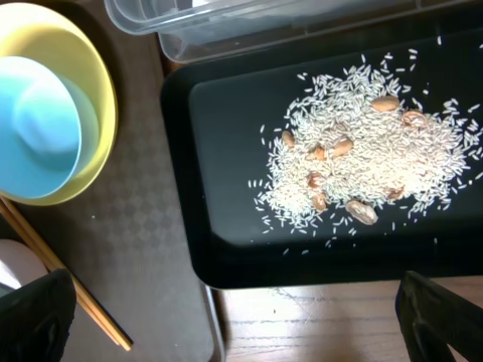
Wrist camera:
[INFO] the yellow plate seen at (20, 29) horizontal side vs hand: left
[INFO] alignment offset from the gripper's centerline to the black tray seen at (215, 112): left: 0.015m and up: 0.005m
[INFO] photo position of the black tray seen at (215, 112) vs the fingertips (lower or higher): higher
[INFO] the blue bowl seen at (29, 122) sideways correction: left: 0.202m
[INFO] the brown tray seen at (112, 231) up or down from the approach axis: down
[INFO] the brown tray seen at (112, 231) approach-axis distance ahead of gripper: 0.208m
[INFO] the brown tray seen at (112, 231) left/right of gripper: left
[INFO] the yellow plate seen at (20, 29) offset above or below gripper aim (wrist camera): up: 0.073m
